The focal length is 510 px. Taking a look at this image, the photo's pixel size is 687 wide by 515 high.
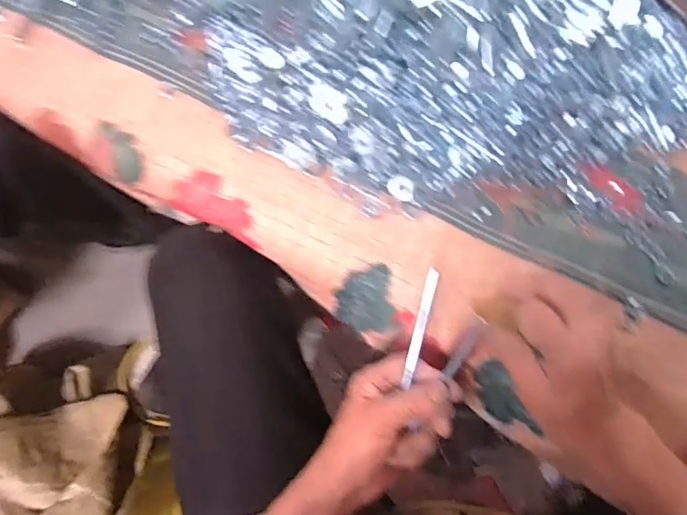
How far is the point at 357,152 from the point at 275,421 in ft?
0.802

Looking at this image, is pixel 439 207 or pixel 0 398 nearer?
pixel 439 207

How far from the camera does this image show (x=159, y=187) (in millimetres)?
436

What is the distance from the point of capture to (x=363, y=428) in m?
0.365

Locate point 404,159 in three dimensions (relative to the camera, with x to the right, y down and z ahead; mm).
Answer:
(52, -83, 431)

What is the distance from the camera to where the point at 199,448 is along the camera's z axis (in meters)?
0.436

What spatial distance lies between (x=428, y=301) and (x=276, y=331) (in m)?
0.148

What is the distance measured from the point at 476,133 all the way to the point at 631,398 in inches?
10.13

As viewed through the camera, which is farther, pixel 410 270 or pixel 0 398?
pixel 0 398

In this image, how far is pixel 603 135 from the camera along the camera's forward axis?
0.451 metres

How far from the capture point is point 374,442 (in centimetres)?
36.1

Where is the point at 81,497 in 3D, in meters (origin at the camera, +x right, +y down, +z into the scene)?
(-0.323, 0.296, 0.615)

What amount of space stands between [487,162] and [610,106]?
0.394ft

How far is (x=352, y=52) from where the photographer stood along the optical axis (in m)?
0.443

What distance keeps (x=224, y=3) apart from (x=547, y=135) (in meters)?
0.304

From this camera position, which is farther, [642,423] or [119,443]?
[119,443]

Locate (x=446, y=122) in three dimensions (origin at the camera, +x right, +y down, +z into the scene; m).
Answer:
(0.087, -0.113, 0.431)

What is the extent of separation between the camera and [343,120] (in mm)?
434

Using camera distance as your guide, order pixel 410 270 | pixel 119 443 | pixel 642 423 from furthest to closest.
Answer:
1. pixel 119 443
2. pixel 410 270
3. pixel 642 423

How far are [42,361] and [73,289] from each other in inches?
7.93

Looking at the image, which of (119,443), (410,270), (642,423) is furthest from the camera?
(119,443)

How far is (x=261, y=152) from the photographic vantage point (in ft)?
1.421

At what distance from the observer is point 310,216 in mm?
421
